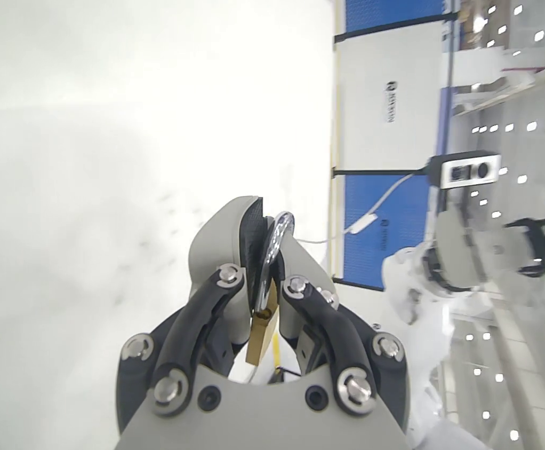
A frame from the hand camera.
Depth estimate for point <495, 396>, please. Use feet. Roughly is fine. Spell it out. fifteen feet
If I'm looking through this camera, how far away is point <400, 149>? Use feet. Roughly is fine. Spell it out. nine feet
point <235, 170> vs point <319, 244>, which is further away point <319, 244>
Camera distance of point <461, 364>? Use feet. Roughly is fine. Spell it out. seventeen feet
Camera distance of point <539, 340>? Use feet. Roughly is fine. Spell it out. seventeen feet
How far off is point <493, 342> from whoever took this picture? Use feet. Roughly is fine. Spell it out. seventeen feet
